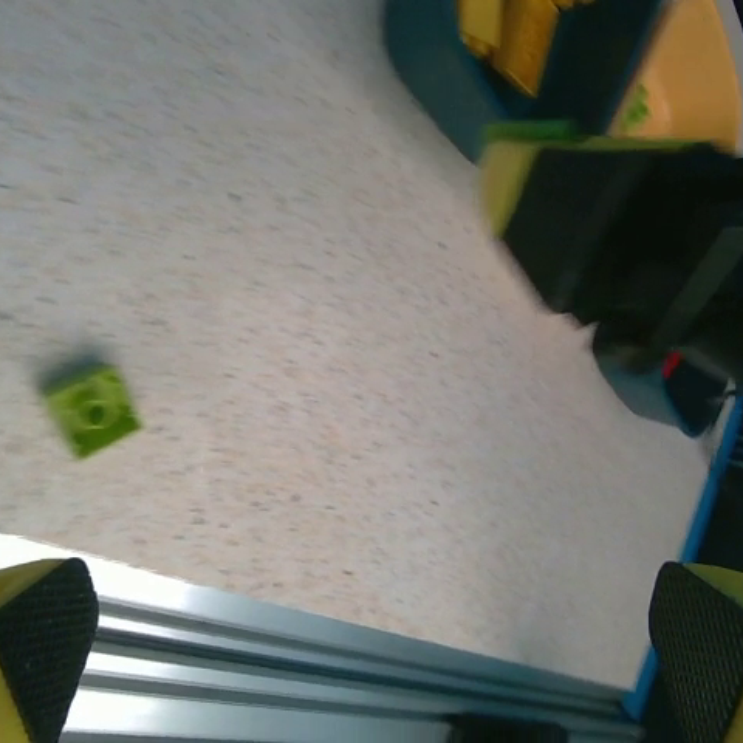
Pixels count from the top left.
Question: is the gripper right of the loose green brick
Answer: Yes.

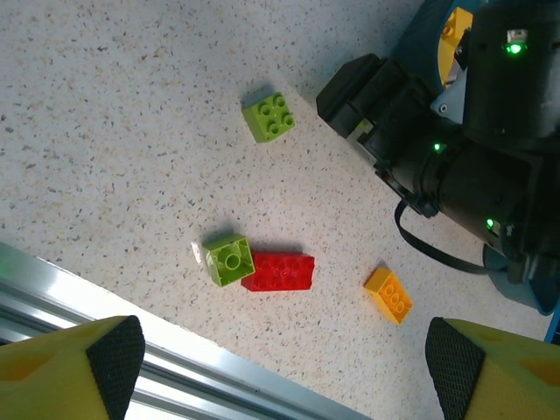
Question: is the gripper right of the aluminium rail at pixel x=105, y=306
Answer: Yes.

